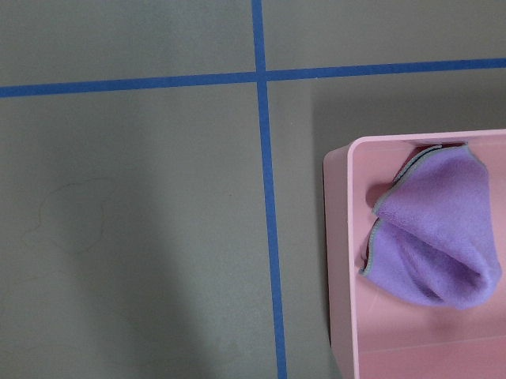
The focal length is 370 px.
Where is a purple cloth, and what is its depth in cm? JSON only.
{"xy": [432, 257], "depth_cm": 36.6}
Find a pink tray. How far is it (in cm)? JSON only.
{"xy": [385, 337], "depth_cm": 40.1}
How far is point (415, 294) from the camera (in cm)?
38.0
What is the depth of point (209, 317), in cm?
38.4
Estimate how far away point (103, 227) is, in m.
0.367
